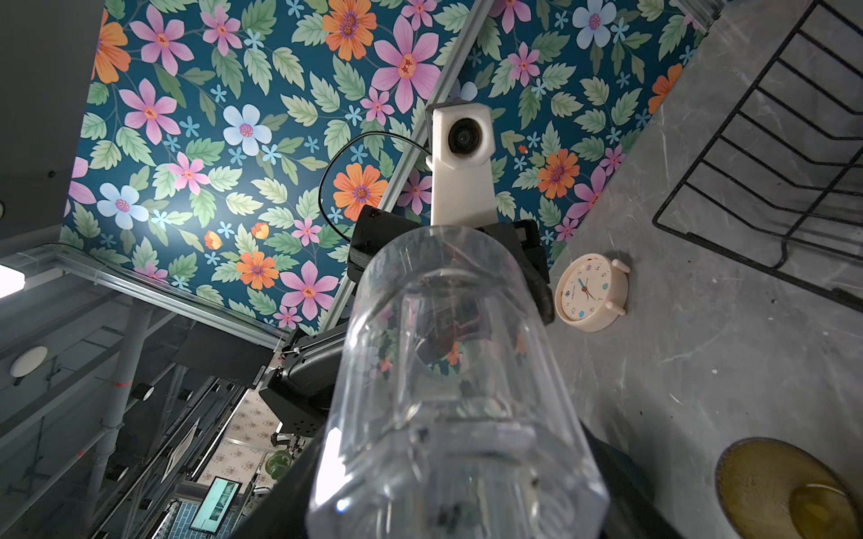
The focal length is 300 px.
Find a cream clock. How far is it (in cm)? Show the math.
Location: (591, 290)
Opposite edges: (587, 331), (595, 254)
Apparent size = √((595 − 587)² + (331 − 254)²) = 77 px
Physical size ≈ 12.9 cm
Distance = focal length × physical size / apparent size = 300 × 12.9 / 77 = 50.3 cm
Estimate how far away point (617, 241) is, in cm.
54.8
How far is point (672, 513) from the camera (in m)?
0.319
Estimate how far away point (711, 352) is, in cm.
34.8
